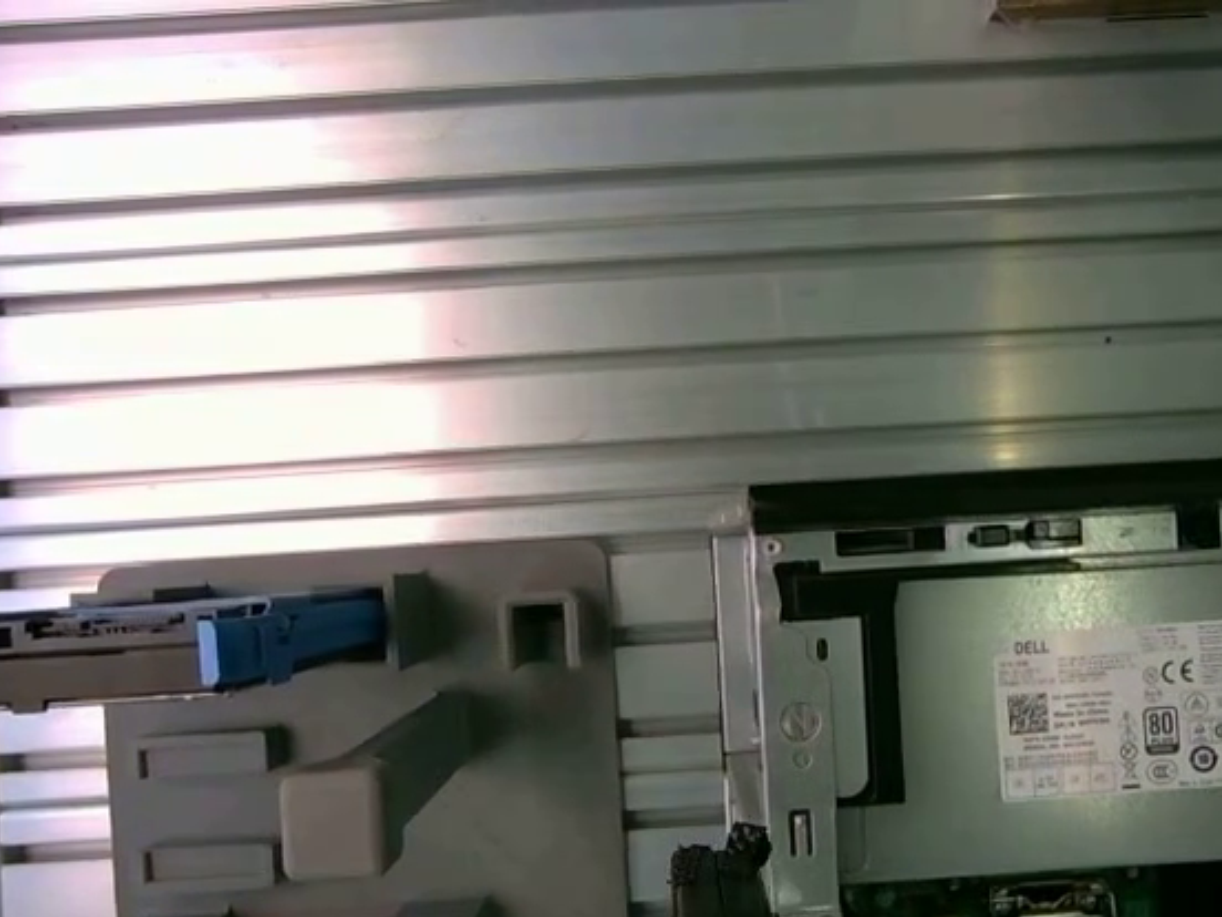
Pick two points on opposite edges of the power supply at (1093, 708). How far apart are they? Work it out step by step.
Physical size ≈ 7.5 cm
Opposite edges: (1084, 568), (1103, 864)
Size in pixels = sqrt((1103 - 1084)^2 + (864 - 568)^2) = 297 px
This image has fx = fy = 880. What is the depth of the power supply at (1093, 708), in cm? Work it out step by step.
Depth = focal length * physical size / size in pixels = 880 * 7.5 / 297 = 22.2 cm
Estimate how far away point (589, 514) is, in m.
0.379
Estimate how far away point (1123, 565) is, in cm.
22.0
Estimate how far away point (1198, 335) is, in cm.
37.9
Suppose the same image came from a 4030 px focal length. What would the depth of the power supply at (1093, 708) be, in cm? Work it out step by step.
Depth = focal length * physical size / size in pixels = 4030 * 7.5 / 297 = 101.8 cm
